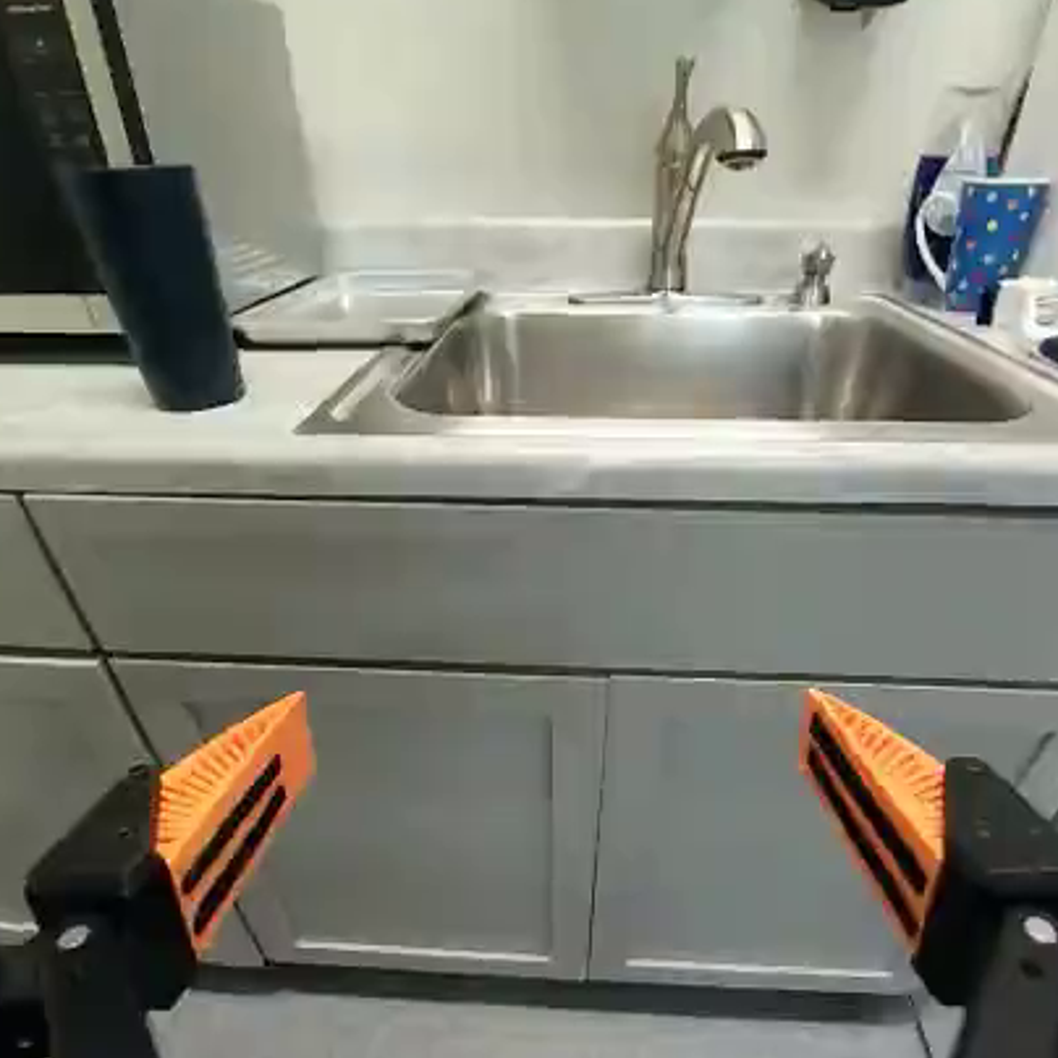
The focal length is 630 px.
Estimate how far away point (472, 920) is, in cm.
79.5
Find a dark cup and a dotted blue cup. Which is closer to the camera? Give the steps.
Dark cup: pixel (140, 216), depth: about 42.8 cm
Dotted blue cup: pixel (1001, 210), depth: about 71.0 cm
Comparison: 42.8 < 71.0
Answer: dark cup
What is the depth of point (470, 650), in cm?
54.1
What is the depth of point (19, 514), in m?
0.491
